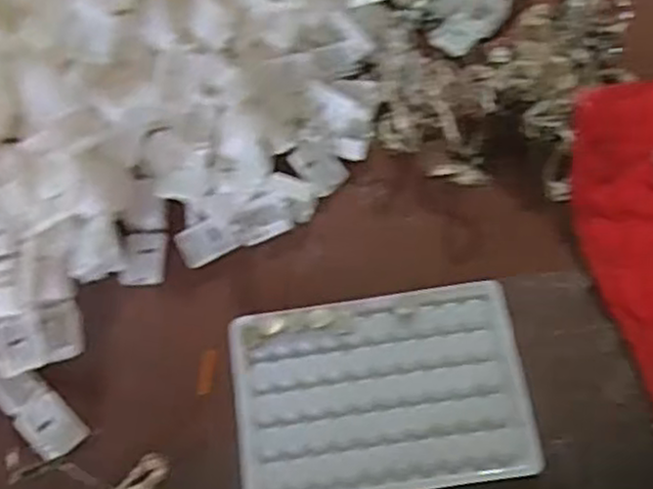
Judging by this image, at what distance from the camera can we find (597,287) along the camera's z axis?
361mm

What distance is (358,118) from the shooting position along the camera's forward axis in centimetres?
40.2

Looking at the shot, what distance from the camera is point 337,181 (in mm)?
397

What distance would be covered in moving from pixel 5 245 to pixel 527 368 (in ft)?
0.812

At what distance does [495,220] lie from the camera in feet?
1.258

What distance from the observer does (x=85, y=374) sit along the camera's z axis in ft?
1.185

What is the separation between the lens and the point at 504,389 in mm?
339

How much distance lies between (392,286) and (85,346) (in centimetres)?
15.4

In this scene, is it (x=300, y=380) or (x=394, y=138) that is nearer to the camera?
(x=300, y=380)

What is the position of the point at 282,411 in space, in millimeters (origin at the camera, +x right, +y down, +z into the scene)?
(-20, 78, 344)

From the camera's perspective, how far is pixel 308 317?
35.9 centimetres

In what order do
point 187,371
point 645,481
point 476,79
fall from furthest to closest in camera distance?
1. point 476,79
2. point 187,371
3. point 645,481

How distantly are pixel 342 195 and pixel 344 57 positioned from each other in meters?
0.076

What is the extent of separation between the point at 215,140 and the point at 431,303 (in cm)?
13.4

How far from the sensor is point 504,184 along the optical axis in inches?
15.32

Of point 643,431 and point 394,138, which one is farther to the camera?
point 394,138

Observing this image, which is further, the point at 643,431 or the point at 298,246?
the point at 298,246

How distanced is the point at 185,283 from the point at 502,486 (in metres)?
0.180

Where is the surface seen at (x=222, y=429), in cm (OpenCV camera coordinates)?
(-4.7, 8.6, 33.9)

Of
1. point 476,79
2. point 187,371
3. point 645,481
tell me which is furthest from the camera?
point 476,79

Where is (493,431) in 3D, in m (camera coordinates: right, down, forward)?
(0.076, 0.085, 0.331)

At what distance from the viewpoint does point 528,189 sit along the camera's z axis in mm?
386

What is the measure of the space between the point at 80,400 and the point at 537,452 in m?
0.212
